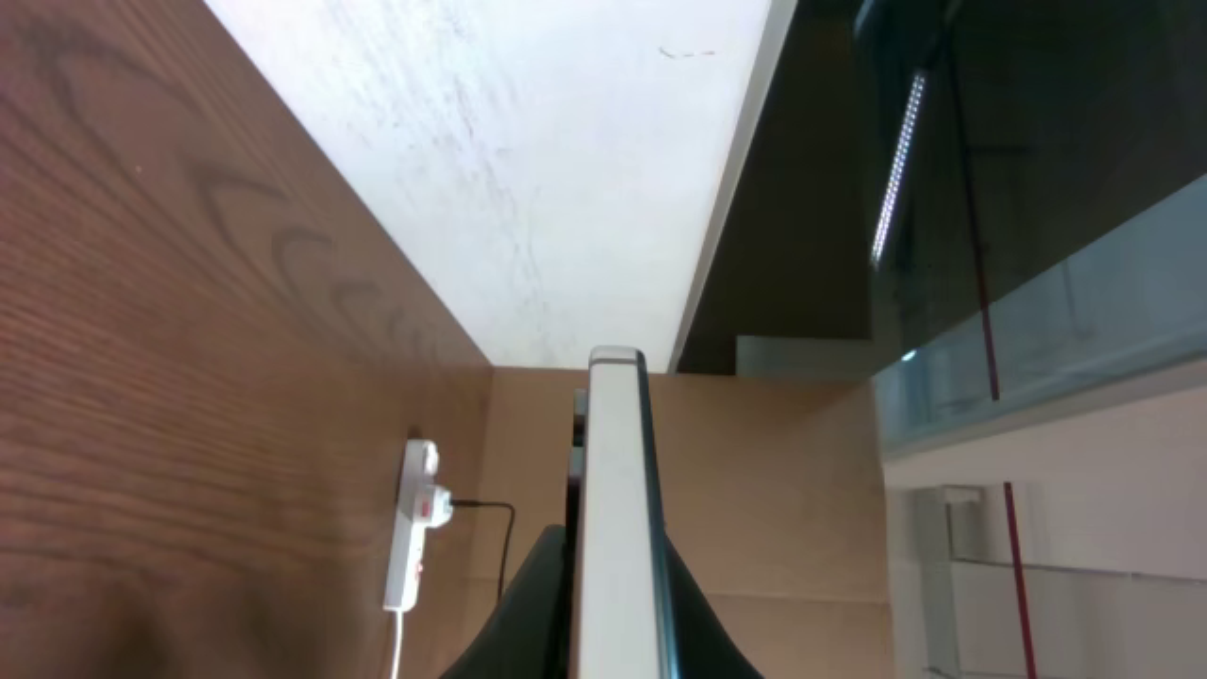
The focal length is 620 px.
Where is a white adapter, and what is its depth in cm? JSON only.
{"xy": [425, 502], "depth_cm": 74.4}
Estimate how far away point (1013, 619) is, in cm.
274.3
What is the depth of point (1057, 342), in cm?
268.9
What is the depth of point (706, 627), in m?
0.064
